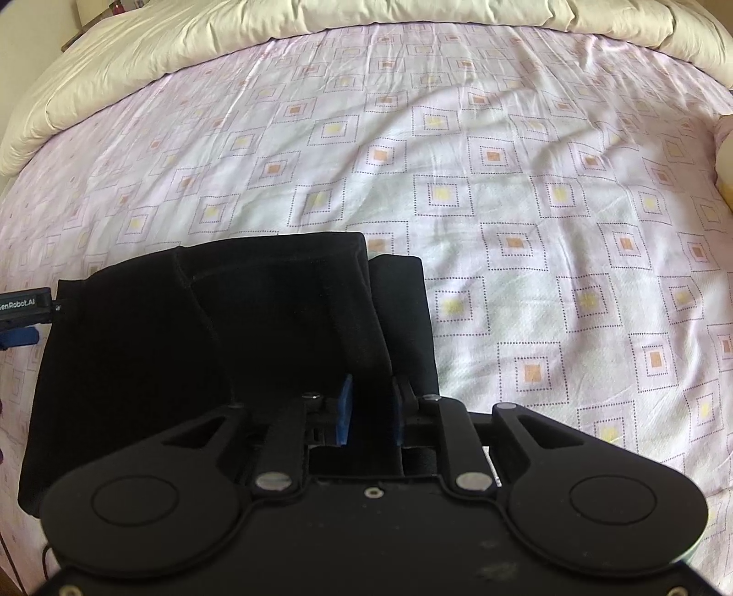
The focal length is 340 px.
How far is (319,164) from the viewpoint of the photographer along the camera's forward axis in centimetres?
25.3

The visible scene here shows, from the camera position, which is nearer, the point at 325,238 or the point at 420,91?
the point at 325,238

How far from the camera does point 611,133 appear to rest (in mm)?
238

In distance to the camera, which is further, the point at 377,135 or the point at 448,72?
the point at 448,72

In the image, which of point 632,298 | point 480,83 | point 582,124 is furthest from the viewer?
point 480,83

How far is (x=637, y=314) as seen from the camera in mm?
174

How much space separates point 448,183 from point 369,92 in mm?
146

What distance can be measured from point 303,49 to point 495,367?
44.3 cm

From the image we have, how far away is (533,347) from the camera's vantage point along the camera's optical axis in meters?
0.180

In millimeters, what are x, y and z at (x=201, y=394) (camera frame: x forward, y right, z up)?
(153, -88, -46)

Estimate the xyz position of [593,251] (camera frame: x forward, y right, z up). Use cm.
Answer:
(19.5, 14.7, 3.5)

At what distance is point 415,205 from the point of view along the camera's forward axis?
0.739 feet

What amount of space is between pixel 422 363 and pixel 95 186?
0.424 m

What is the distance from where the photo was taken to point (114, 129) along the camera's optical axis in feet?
1.166

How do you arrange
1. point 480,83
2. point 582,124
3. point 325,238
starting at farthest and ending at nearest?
point 480,83 > point 582,124 > point 325,238

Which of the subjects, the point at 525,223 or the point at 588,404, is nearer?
the point at 588,404

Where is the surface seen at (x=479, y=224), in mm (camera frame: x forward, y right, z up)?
(216, 69, 53)

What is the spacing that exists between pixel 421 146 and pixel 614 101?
0.252 metres

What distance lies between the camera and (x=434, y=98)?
0.897 feet

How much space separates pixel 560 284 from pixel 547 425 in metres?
0.142

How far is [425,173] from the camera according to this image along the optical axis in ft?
0.776

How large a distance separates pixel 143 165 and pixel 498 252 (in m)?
0.363

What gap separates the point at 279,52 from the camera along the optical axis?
358mm
